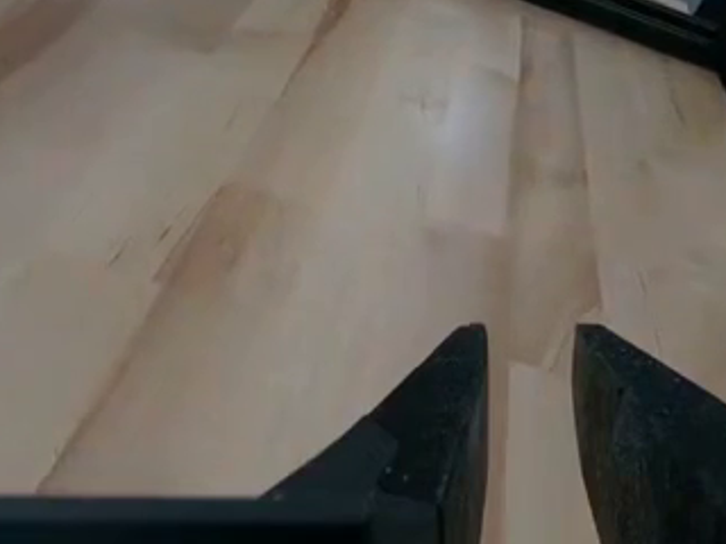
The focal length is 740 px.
dist point (228, 148) to point (298, 270) (inches)? Just the number.
Answer:
3.4
Let me know the depth of point (495, 379). Report lengths in inches. Just the number.
Answer:
11.7
Can you tell me whether point (298, 270) or point (656, 23) is closer to the camera?
Answer:
point (298, 270)
distance point (445, 250) and point (355, 270)
Report lengths in inches. Just the number.
Answer:
2.0
Find the distance between point (445, 250) and the camera. Report lengths in inches. Just the number.
Answer:
13.8
Measure how far point (656, 23) and point (495, 379) are from each other. Report lengths in inches. Just the number.
Answer:
19.1
What's the distance to point (713, 359) from the camera position (inches)? Just the number.
Answer:
13.3
